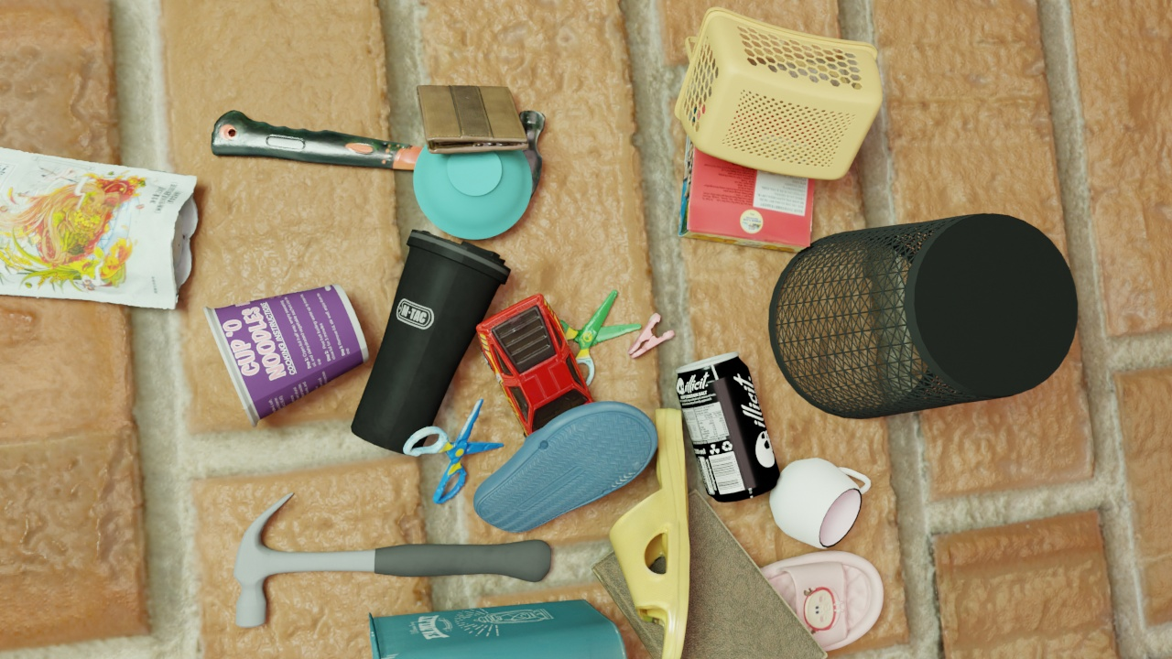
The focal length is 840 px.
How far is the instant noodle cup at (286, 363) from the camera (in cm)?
81.2
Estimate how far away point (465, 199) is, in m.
0.822
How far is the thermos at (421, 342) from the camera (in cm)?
83.5
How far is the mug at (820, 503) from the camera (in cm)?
91.0
